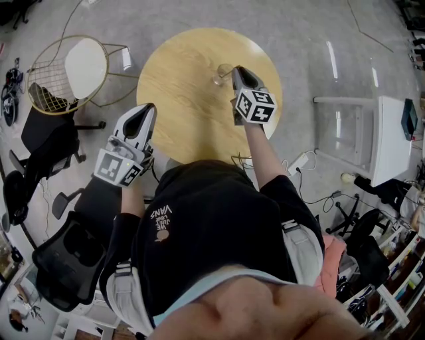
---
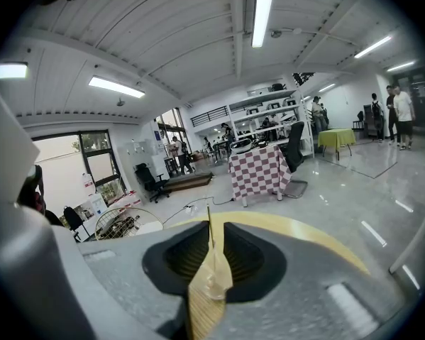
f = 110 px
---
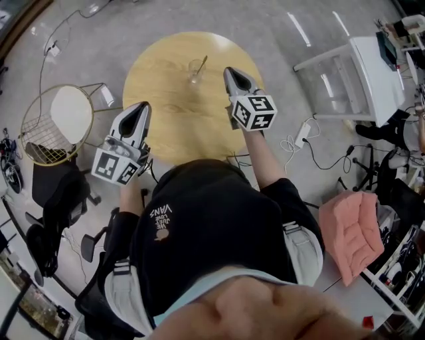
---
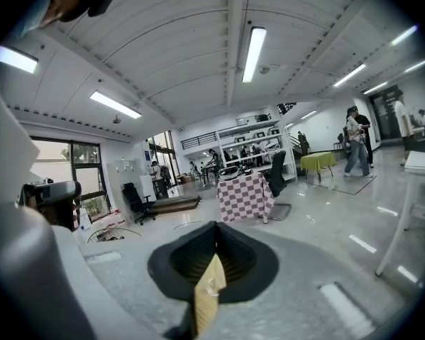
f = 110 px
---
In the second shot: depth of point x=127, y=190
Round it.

3.0m

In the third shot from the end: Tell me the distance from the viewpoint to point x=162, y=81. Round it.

2.1m

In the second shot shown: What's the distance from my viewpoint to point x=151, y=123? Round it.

4.4m

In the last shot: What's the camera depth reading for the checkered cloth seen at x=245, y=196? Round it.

1.4m

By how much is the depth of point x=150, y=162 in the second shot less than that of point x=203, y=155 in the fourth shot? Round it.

1.9m

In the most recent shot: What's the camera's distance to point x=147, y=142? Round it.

4.8m

